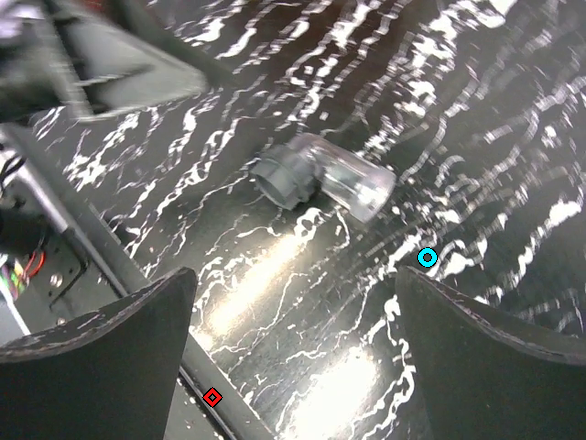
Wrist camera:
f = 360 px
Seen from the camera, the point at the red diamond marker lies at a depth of thirty-nine centimetres.
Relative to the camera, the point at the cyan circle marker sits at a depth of thirty-six centimetres.
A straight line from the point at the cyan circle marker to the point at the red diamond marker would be twenty-seven centimetres long.
